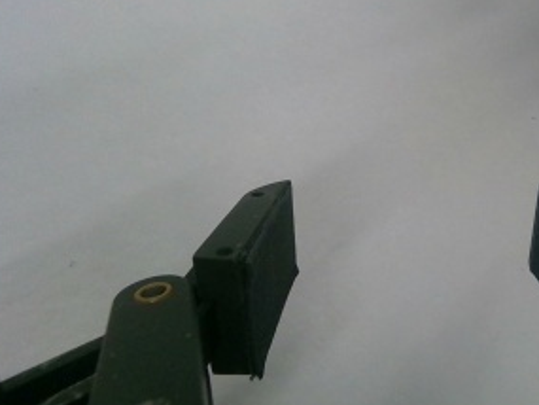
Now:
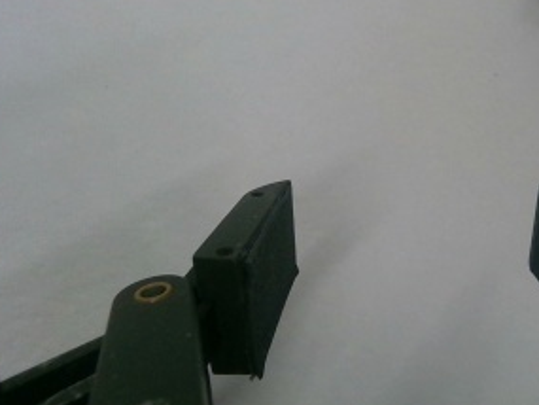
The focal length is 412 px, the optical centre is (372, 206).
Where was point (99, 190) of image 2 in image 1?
[164, 233]
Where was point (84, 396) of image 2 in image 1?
on the gripper
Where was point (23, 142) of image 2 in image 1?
[102, 188]
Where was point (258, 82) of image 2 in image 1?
[307, 128]
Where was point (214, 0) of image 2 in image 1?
[270, 49]
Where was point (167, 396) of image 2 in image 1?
on the gripper
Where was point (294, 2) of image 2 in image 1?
[342, 48]
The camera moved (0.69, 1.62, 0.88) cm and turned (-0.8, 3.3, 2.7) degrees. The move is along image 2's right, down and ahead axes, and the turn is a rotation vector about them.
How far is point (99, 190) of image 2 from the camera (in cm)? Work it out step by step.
In image 1: (164, 233)
Lens distortion: small
With the camera's turn undone = (164, 233) rotated by (0.8, -3.3, -2.7) degrees = (135, 239)
Disparity in y = 239 - 190 = 49 px
Pixels from centre = 239 - 206 = 33 px
Depth = (focal length * move down - pixels from centre * move ahead) / disparity = (412 * 1.62 - 33 * 0.88) / 49 = (667.44 - 29.04) / 49 = 638.4 / 49 = 13.0 cm
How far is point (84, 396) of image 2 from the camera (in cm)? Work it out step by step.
In image 1: it moves with the camera, so can't triangulate
Depth by eye ≈ 5.9 cm
